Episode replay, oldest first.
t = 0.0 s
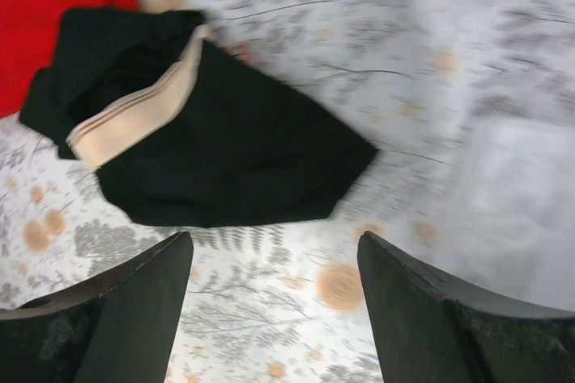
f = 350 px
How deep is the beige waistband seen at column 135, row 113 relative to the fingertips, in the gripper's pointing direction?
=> 5.6 inches
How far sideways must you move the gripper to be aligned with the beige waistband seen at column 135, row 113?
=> 4.3 inches to the left
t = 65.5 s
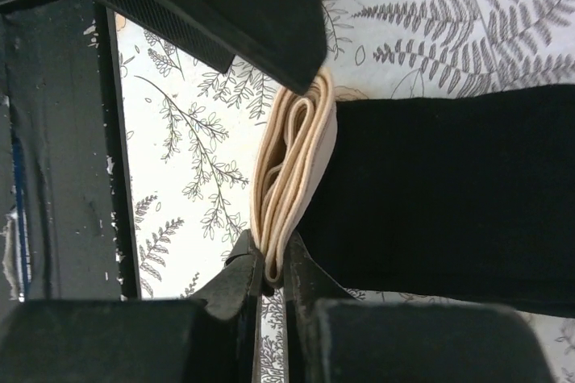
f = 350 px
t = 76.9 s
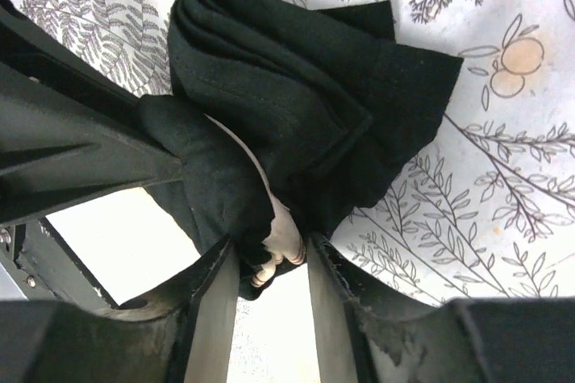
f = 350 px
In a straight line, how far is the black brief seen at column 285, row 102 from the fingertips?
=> 2.3 inches
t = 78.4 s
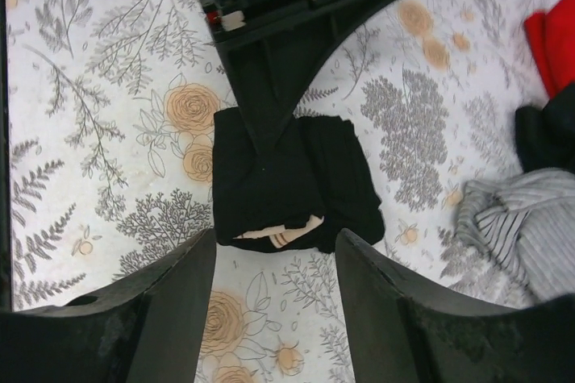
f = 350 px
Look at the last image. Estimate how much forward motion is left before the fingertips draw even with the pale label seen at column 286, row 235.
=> 1.6 inches
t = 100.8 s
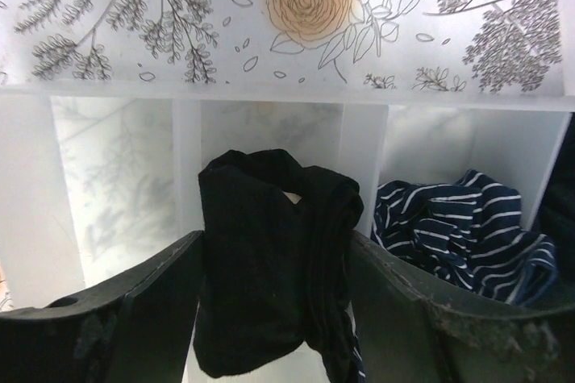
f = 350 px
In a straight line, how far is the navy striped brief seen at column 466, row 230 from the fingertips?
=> 3.1 inches
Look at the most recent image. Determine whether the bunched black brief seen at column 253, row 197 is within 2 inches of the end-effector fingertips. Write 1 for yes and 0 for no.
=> 1
